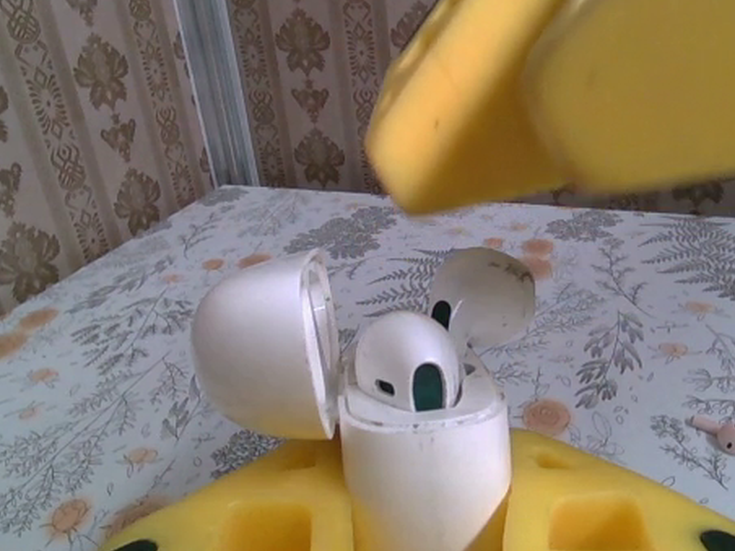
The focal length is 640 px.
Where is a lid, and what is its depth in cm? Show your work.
Position in the image: (267, 350)
Edge pixels: (265, 262), (265, 433)
Size in pixels = 433 − 262 = 171 px
Real size ≈ 2.0 cm
Depth = focal length × real size / size in pixels = 640 × 2.0 / 171 = 7.5 cm
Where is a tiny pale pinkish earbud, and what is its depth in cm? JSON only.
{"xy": [732, 436], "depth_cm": 31.7}
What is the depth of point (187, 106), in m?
0.738
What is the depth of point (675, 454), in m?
0.324
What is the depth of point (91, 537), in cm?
30.6
